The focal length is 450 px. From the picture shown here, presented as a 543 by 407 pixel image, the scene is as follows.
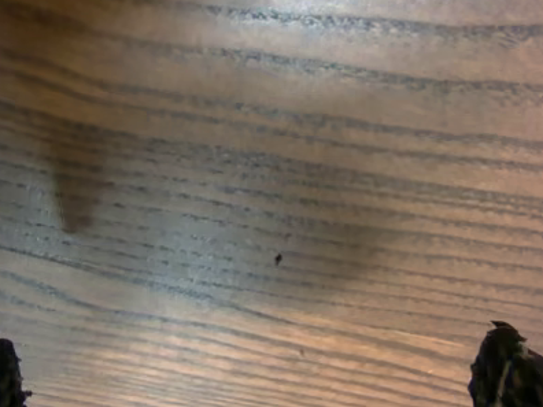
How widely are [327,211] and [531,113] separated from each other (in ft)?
0.18

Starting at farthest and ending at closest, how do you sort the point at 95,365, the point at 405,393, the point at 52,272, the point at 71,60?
the point at 405,393, the point at 95,365, the point at 52,272, the point at 71,60

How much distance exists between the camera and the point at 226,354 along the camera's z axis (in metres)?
0.14

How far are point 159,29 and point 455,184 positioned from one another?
0.282 ft

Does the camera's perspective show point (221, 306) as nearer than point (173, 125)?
No

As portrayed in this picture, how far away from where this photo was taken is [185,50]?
0.09 metres

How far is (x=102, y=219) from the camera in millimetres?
110

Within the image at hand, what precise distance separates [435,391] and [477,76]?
0.397ft

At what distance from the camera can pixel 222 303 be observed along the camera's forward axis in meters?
0.13

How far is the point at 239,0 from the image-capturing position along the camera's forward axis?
0.298 feet

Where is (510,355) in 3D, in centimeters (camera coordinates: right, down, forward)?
(4.5, 2.9, 8.8)

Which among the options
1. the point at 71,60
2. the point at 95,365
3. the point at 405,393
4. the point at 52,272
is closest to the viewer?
the point at 71,60

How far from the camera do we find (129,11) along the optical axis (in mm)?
88

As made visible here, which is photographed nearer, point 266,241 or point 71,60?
point 71,60

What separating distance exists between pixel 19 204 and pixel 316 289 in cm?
8.5

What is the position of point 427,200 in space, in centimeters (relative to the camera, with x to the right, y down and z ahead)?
(4.2, -0.1, 12.6)

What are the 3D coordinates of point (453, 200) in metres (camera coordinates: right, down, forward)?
(0.050, -0.001, 0.127)

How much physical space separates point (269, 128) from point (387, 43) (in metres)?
0.03

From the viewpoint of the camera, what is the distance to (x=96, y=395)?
14.3 cm

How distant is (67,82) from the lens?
0.09 meters

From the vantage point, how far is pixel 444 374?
0.17 metres

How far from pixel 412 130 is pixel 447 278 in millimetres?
55

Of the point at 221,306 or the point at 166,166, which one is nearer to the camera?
the point at 166,166
